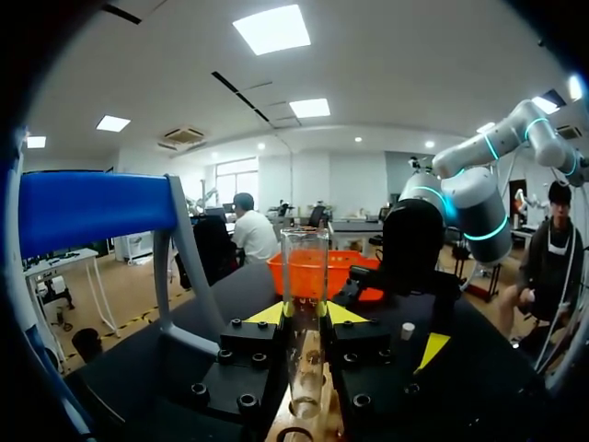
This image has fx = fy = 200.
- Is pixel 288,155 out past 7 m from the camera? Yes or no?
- no
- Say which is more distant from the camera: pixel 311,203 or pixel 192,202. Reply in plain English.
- Looks like pixel 311,203.
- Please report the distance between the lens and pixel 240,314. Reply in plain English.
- 0.37 m from the camera.
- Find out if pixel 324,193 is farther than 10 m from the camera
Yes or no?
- no
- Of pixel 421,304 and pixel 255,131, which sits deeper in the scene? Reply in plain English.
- Pixel 255,131, I'd say.
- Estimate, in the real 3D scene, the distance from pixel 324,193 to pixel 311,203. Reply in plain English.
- I'd say 0.44 m.
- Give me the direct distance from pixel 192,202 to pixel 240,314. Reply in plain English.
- 2.57 m or so.
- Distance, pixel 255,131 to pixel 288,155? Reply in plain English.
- Roughly 1.50 m.
